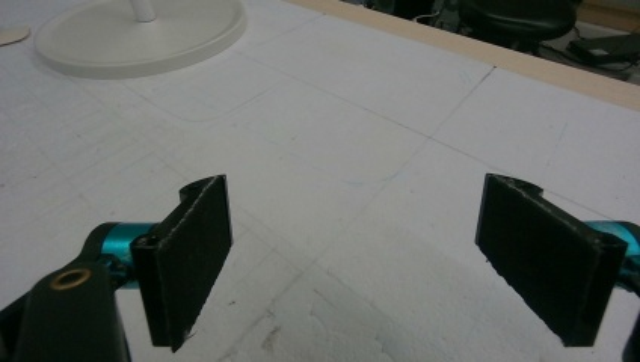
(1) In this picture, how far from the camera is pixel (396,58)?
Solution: 12.1 in
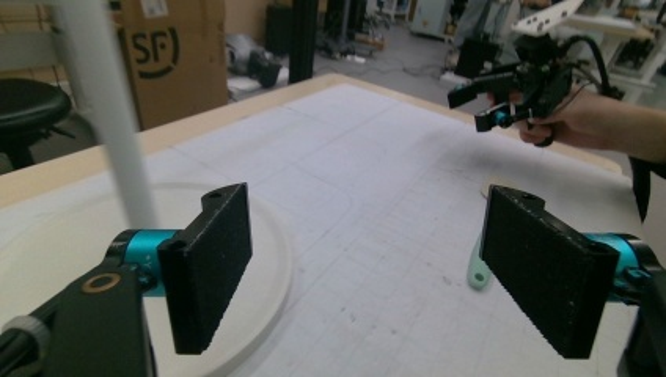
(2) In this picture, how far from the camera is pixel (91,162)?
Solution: 14.8 in
